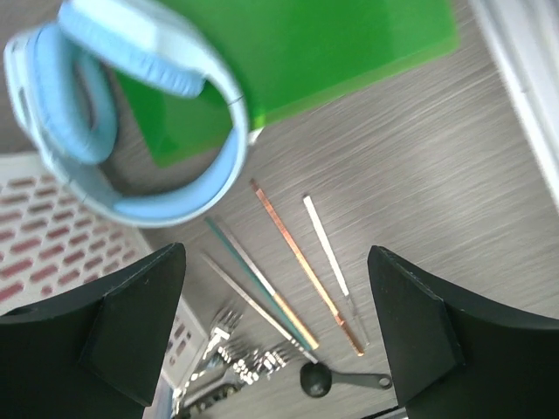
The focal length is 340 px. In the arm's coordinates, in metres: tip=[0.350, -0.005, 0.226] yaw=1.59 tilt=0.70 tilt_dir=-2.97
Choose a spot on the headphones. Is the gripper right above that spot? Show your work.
Headphones: pixel (138, 37)
Where the gripper would land: (304, 191)
Gap right in the image ≈ -0.114 m
Gap up in the image ≈ 0.122 m
Image right, in the arm's axes = (cos(yaw), sin(yaw)) = (cos(1.59), sin(1.59)) = (-0.019, 1.000)
Image up, in the arm's axes = (-sin(yaw), cos(yaw)) = (-1.000, -0.019)
Move = gap right · image right + gap up · image up = -0.114 · (-0.019, 1.000) + 0.122 · (-1.000, -0.019) = (-0.120, -0.116) m
New position = tip + move = (0.350, -0.005) + (-0.120, -0.116) = (0.230, -0.121) m
Distance to move = √((-0.120)² + (-0.116)²) = 0.167 m
Lined up (within 0.02 m)? 0.167 ≥ 0.02, so no
